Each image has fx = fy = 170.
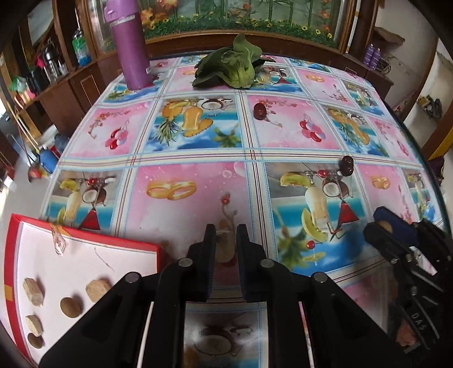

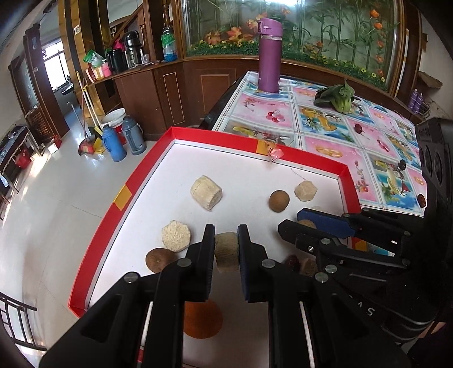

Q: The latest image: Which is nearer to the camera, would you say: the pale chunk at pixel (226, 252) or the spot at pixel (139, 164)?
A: pale chunk at pixel (226, 252)
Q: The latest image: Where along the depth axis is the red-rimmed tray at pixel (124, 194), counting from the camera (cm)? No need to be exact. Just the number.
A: 16
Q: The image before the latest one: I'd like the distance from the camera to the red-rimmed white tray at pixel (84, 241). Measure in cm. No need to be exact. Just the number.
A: 13
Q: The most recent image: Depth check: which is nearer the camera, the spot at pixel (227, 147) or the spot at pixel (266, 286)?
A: spot at pixel (266, 286)
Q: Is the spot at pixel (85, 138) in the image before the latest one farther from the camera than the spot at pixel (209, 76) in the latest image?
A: no
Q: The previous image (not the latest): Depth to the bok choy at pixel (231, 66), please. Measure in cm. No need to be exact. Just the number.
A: 23
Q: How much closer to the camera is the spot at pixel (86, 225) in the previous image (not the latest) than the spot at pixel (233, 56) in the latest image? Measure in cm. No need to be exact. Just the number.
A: 83
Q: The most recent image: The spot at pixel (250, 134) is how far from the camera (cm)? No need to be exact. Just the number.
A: 28
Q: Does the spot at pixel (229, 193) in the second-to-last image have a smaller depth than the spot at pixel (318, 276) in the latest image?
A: no
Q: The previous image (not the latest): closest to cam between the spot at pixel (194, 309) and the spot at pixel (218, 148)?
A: spot at pixel (194, 309)
